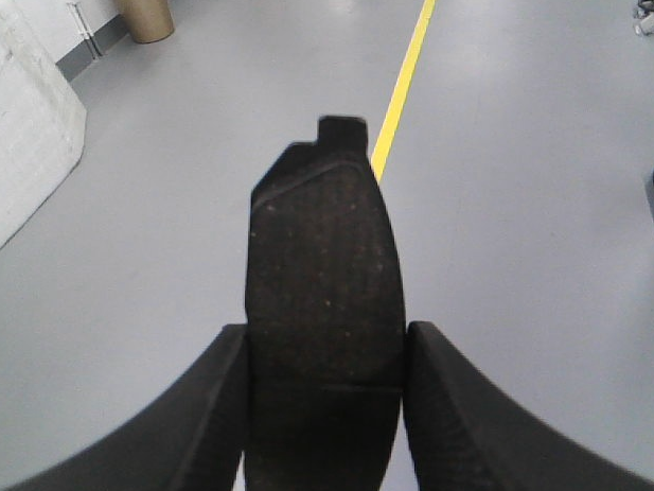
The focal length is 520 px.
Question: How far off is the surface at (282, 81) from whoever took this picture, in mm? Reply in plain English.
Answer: From the lens, the surface at (282, 81) is about 2281 millimetres away.

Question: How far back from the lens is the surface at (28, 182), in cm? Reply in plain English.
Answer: The surface at (28, 182) sits 181.4 centimetres from the camera.

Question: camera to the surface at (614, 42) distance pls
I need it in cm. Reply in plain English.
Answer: The camera sees the surface at (614, 42) at a depth of 213.9 centimetres.

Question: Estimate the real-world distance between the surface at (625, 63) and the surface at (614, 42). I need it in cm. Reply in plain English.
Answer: As the crow flies, the surface at (625, 63) to the surface at (614, 42) is 17.0 centimetres.

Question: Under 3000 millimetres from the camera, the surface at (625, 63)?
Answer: yes

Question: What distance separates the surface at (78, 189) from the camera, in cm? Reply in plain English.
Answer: The distance from the camera to the surface at (78, 189) is 192.4 centimetres.

